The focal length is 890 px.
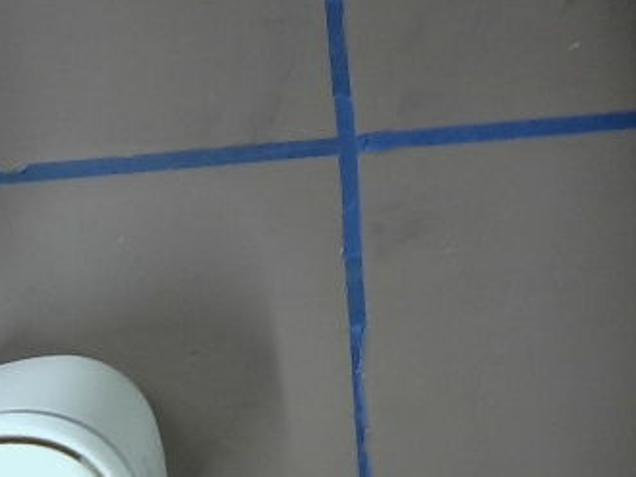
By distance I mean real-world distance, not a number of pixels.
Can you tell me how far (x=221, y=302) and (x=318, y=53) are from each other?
142mm

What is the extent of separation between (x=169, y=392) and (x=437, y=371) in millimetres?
149

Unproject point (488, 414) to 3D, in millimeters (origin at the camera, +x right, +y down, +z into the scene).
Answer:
(94, 98, 504)

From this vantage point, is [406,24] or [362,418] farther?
[362,418]

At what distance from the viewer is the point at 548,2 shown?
1.547ft

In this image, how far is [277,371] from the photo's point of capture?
0.491 meters

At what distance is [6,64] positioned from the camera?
0.456 metres

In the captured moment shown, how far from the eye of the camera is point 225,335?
48.6 cm

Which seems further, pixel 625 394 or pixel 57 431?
pixel 625 394

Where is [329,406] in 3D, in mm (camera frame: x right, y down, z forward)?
(6, 94, 496)

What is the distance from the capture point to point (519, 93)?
18.82 inches

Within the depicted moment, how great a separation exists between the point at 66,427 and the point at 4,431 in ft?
0.080

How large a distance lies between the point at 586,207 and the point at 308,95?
0.161 metres

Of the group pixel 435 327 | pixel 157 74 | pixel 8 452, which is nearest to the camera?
pixel 8 452

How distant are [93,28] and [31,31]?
0.032m

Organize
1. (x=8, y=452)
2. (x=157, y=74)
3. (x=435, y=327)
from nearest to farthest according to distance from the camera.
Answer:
(x=8, y=452)
(x=157, y=74)
(x=435, y=327)

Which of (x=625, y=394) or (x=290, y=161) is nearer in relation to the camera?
(x=290, y=161)

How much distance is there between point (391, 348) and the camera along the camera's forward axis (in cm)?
49.4

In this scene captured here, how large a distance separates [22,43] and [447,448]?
1.045 feet

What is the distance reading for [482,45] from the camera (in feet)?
1.551

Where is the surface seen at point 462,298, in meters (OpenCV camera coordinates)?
(0.079, 0.033, 0.493)

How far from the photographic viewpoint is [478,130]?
1.573ft

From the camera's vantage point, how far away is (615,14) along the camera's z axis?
47.5cm
